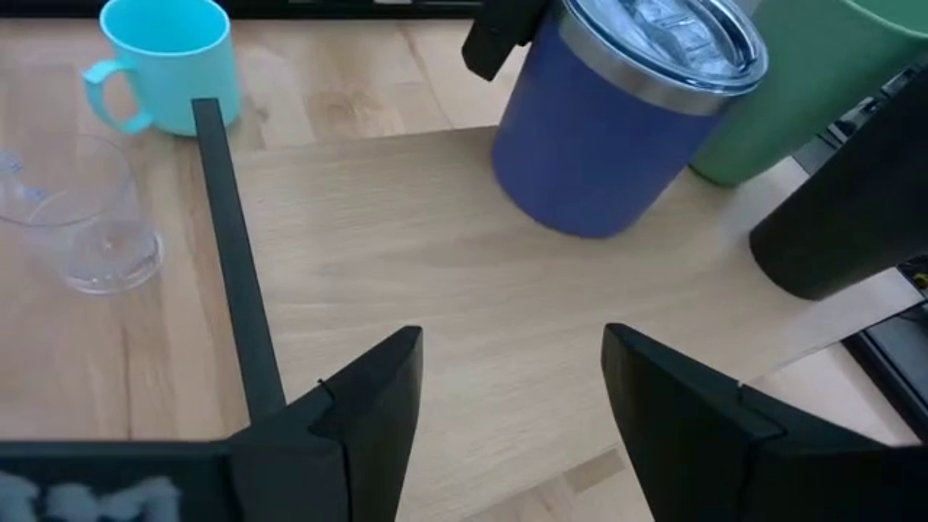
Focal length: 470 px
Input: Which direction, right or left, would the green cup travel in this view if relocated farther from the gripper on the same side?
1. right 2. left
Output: 1. right
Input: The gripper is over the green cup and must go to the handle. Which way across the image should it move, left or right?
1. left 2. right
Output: 1. left
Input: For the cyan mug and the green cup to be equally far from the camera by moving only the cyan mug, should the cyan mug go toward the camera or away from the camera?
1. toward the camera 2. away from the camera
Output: 1. toward the camera
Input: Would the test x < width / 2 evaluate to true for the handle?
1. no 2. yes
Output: 2. yes
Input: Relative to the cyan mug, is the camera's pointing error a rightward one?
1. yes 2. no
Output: 1. yes
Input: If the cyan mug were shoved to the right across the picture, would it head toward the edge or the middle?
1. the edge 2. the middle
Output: 2. the middle
